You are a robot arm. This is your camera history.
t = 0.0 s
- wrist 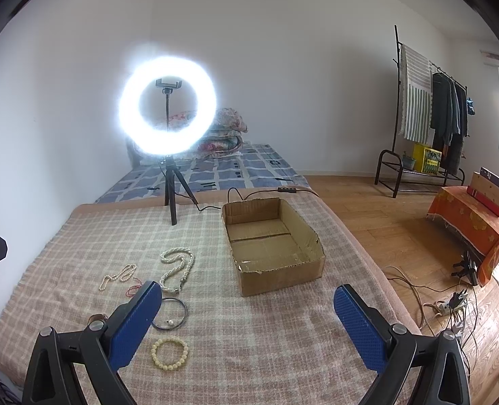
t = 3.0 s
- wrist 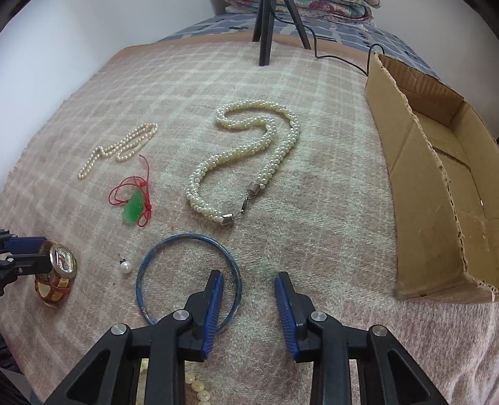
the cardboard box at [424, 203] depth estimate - 88 millimeters.
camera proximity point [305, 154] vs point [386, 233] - Point [386, 233].
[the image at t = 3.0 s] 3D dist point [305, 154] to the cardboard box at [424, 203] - 100 millimeters.
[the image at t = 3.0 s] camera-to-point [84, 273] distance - 123 millimeters.
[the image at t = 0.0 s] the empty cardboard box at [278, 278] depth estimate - 339 millimeters.
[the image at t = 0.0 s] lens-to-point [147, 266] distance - 415 millimeters.
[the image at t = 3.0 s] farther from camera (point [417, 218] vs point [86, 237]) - Point [86, 237].
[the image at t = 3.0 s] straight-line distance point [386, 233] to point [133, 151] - 235 millimeters.
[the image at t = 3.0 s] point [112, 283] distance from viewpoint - 119 millimeters.
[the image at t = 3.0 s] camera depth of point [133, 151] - 183 millimeters.
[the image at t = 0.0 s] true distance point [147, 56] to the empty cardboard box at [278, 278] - 1946 millimeters.
